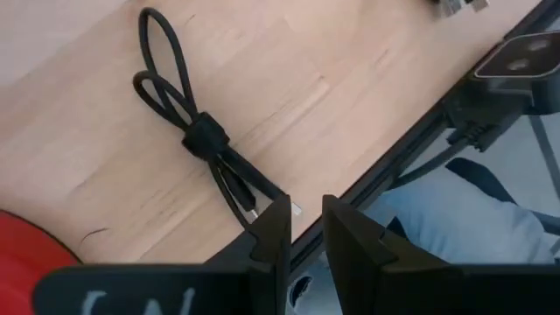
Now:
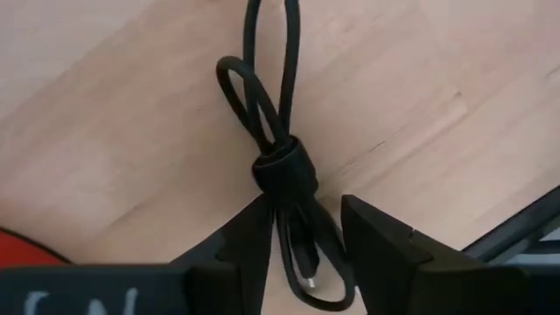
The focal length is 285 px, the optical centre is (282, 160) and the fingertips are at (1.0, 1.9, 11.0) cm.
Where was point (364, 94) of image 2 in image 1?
[257, 80]
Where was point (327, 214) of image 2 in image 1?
[248, 163]
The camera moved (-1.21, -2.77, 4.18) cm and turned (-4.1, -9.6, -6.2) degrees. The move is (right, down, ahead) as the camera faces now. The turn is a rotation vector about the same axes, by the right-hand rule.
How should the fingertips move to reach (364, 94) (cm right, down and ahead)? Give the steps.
Same point in image 1: (257, 80)
Lens distortion: small
Corrected for the turn = (257, 80) rotated by (4.1, 9.6, 6.2) degrees = (315, 58)
Shift in x = 315 - 364 = -49 px
Pixels from centre = 315 - 282 = 33 px
Depth = (focal length · move right - pixels from centre · move ahead) / shift = (285 · (-1.21) - 33 · 4.18) / (-49) = (-344.85 - 137.94) / (-49) = -482.79 / (-49) = 9.9 cm
Right of the camera = (x - centre x) · depth / focal length = (364 - 282) · 9.9 / 285 = 2.8 cm
Down from the camera = (y - centre y) · depth / focal length = (94 - 160) · 9.9 / 285 = -2.3 cm
From the fingertips = (right, down, depth) - fingertips = (2.8, -2.3, 9.9) - (1.0, 1.9, 11.0) = (1.8, -4.2, -1.1) cm
Between the fingers? no
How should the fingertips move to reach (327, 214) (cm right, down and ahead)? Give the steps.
Same point in image 1: (248, 163)
Lens distortion: small
Corrected for the turn = (248, 163) rotated by (4.1, 9.6, 6.2) degrees = (297, 142)
Shift in y = 142 - 214 = -72 px
Pixels from centre = 142 - 160 = -18 px
Depth = (focal length · move down - pixels from centre · move ahead) / shift = (285 · (-2.77) - (-18) · 4.18) / (-72) = (-789.45 - (-75.24)) / (-72) = -714.21 / (-72) = 9.9 cm
Right of the camera = (x - centre x) · depth / focal length = (327 - 282) · 9.9 / 285 = 1.6 cm
Down from the camera = (y - centre y) · depth / focal length = (214 - 160) · 9.9 / 285 = 1.9 cm
From the fingertips = (right, down, depth) - fingertips = (1.6, 1.9, 9.9) - (1.0, 1.9, 11.0) = (0.6, 0.0, -1.1) cm
Between the fingers? yes
